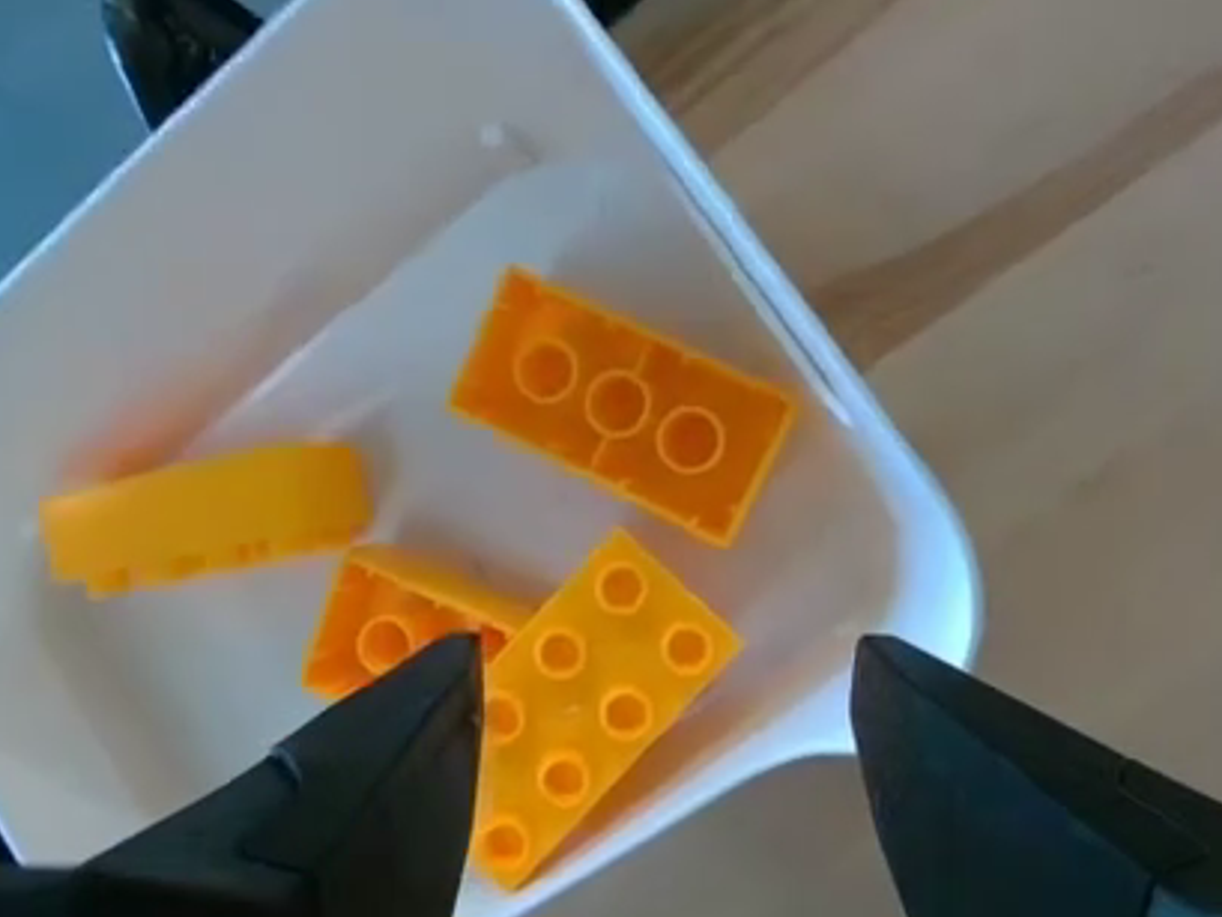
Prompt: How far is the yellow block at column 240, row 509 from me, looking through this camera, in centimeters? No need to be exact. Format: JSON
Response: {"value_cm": 20}

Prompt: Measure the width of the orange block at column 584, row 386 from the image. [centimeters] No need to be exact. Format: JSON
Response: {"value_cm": 3}

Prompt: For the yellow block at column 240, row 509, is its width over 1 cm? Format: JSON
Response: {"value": true}

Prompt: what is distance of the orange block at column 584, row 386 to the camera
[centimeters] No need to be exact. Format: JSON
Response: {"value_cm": 19}

